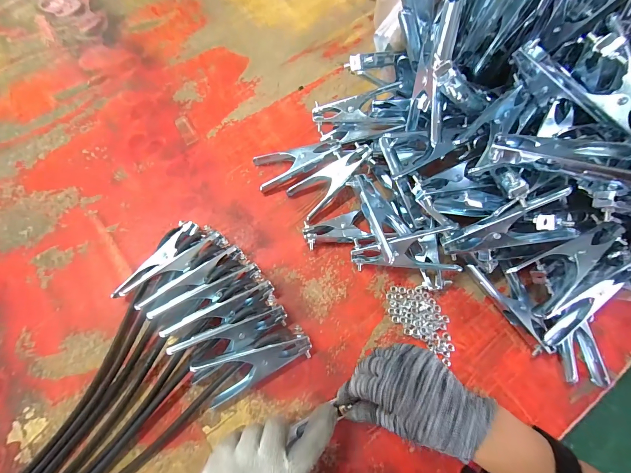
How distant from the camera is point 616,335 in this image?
389mm

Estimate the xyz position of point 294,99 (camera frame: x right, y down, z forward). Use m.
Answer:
(-0.037, -0.241, 0.517)

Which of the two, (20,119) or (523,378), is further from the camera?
(20,119)

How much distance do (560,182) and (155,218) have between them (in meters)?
0.539

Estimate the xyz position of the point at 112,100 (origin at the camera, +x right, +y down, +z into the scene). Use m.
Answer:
(-0.359, -0.241, 0.521)

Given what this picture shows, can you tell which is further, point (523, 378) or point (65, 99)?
point (65, 99)

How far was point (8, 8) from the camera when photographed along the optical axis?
61.3cm

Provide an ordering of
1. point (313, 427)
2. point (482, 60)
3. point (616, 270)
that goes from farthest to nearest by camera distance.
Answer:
point (482, 60) → point (616, 270) → point (313, 427)

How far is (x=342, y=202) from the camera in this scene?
445mm

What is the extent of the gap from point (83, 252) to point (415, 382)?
0.469m

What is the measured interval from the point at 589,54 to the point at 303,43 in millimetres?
448

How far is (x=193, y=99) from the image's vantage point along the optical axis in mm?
520

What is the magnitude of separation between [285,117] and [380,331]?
14.75 inches

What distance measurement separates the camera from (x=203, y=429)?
0.347 m

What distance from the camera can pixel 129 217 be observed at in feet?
1.457

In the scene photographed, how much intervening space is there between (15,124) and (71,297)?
34.7 centimetres

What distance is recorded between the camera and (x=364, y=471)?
1.090 feet

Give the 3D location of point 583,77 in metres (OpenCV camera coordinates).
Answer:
(0.298, -0.177, 0.328)

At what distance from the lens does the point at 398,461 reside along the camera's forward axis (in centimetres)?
33.8

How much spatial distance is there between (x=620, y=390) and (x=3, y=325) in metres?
1.807

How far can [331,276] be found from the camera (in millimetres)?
409

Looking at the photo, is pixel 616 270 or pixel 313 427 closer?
pixel 313 427

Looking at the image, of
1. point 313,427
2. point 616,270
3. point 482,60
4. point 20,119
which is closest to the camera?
point 313,427
